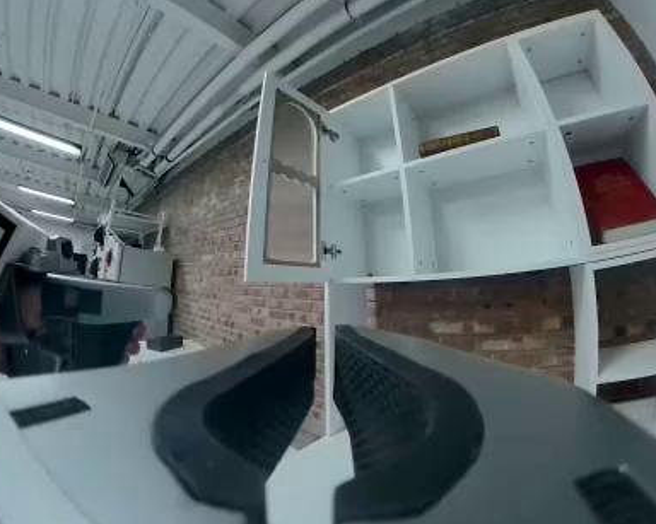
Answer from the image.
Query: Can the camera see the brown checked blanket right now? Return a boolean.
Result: false
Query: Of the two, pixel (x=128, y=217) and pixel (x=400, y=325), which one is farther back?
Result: pixel (x=128, y=217)
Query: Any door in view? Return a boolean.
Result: true
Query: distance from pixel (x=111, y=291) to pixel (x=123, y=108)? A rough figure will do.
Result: 3.16 m
